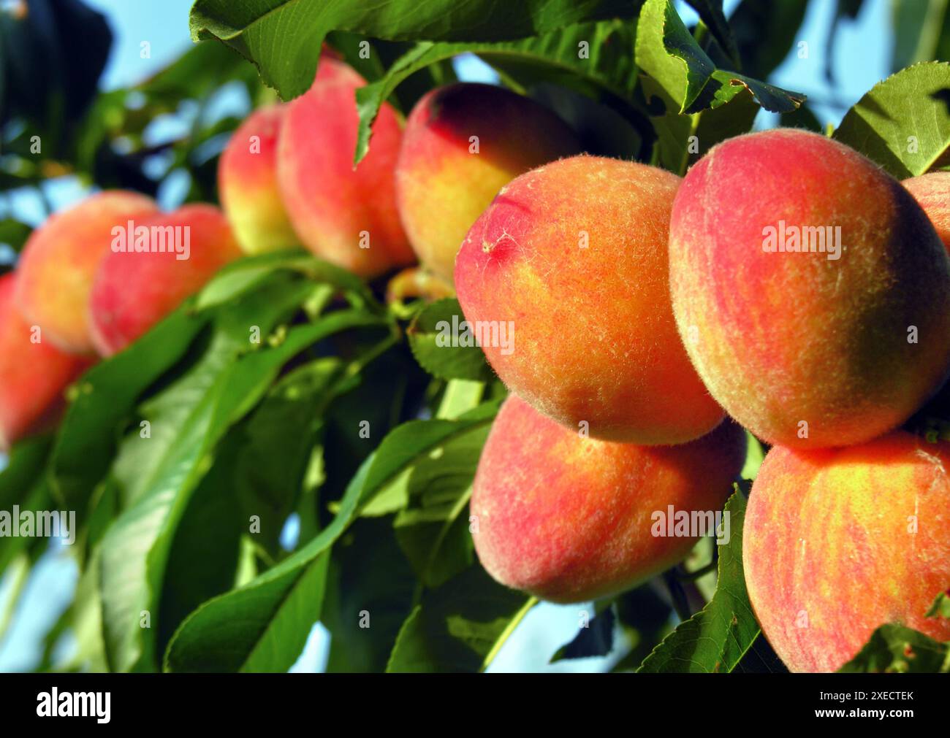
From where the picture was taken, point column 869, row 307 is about 33 cm away.
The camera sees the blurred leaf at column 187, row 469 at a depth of 51 cm.
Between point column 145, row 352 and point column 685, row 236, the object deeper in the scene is point column 145, row 352.
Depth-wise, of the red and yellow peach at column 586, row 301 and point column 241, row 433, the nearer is the red and yellow peach at column 586, row 301.
